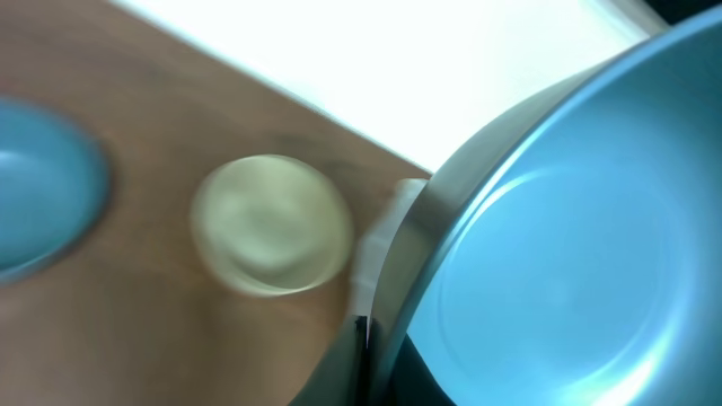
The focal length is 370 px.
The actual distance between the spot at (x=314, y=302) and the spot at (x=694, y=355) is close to 36.5 cm.
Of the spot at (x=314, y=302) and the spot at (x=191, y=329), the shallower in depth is the spot at (x=191, y=329).
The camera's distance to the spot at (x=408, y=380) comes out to 6.1 cm.
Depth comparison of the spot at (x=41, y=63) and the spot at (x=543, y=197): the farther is the spot at (x=41, y=63).
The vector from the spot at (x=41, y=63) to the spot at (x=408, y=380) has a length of 55.1 cm.
